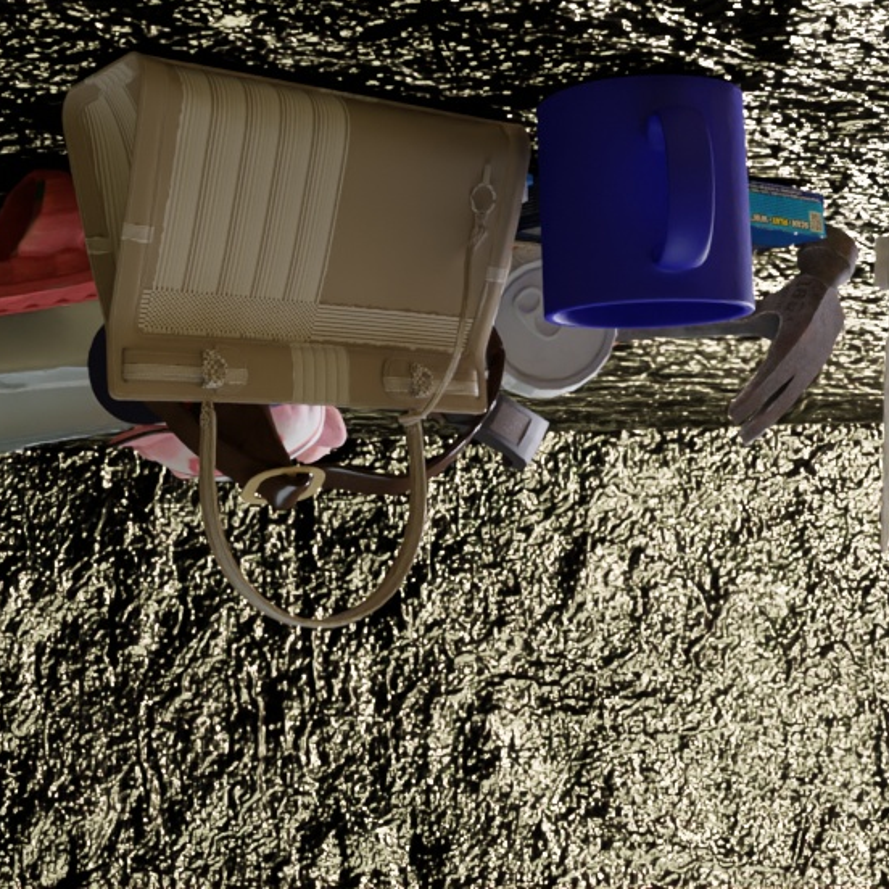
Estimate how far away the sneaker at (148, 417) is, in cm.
77.9
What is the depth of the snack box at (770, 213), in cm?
72.1
